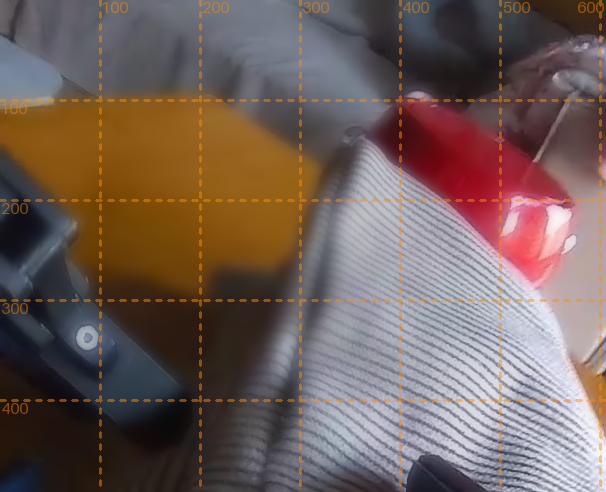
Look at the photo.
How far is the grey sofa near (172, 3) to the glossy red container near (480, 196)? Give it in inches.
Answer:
31.5
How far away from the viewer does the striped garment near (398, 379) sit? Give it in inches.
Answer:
6.0
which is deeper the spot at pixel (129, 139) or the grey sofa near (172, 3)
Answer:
grey sofa near (172, 3)
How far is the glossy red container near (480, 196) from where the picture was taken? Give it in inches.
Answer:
25.6
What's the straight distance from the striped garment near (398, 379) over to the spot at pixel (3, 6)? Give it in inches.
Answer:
56.7
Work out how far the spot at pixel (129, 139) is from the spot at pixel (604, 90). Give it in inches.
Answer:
28.2
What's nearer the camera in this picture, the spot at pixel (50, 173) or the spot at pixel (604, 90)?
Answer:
spot at pixel (50, 173)
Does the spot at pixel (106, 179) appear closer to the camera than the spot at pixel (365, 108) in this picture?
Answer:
yes
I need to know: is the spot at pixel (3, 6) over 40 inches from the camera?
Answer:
yes
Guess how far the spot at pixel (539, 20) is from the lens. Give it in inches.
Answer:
57.8
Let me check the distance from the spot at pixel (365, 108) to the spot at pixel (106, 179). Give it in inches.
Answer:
29.6
